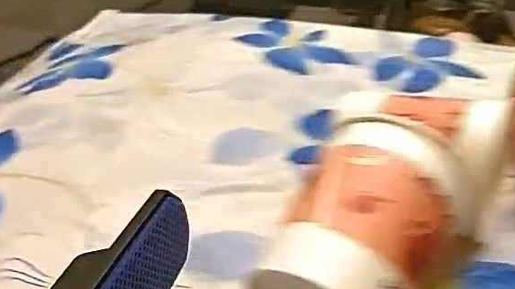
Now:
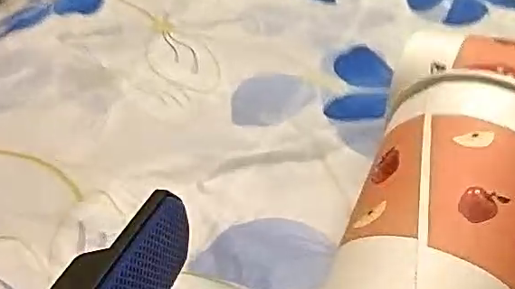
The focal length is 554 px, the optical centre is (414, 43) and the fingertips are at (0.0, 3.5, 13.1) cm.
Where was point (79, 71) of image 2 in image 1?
[91, 121]
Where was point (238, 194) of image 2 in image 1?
[213, 212]
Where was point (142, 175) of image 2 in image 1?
[140, 194]
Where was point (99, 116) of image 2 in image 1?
[107, 154]
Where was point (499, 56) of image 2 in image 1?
[407, 106]
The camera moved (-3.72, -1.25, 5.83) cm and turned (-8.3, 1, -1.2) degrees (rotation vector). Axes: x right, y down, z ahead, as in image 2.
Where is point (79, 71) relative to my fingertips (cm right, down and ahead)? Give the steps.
Same point in image 1: (91, 121)
Lens distortion: too large to triangulate
Depth by eye ≈ 23.0 cm
Right of the camera ≈ -16.1 cm
Down from the camera ≈ 1.3 cm
From the fingertips = (right, down, depth) − fingertips = (-16.1, 1.3, 23.0) − (0.0, 3.5, 13.1) = (-16.1, -2.2, 9.9) cm
If I closed now, would that point be between the fingertips? no
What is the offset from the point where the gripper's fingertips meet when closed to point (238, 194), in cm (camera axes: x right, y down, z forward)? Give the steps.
Same point in image 1: (213, 212)
Lens distortion: too large to triangulate
Depth by eye ≈ 18.8 cm
Right of the camera ≈ -6.4 cm
Down from the camera ≈ 5.5 cm
From the fingertips = (right, down, depth) − fingertips = (-6.4, 5.5, 18.8) − (0.0, 3.5, 13.1) = (-6.4, 2.0, 5.7) cm
If I closed now, would that point be between the fingertips? no
